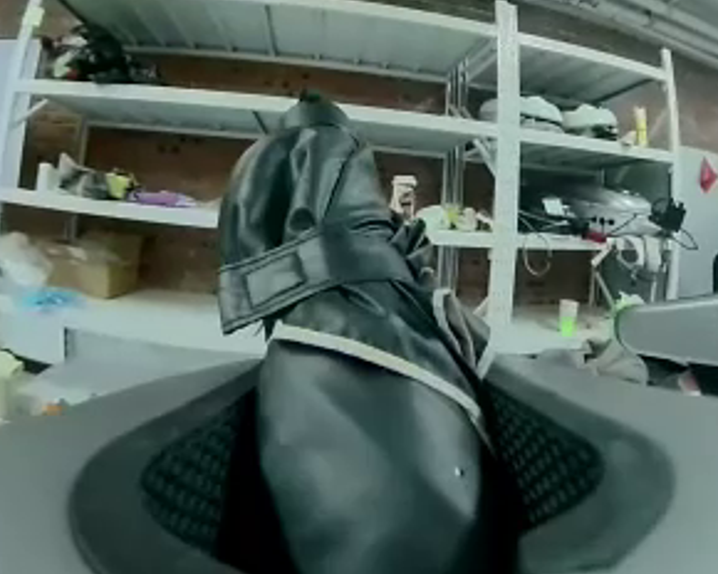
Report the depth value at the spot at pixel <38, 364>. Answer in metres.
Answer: About 1.77 meters
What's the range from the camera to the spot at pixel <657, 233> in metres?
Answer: About 1.43 meters
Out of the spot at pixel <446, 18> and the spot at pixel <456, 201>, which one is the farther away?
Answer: The spot at pixel <456, 201>
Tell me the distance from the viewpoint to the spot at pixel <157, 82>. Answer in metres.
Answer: About 1.09 meters
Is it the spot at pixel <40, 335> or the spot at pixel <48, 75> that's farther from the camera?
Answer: The spot at pixel <40, 335>
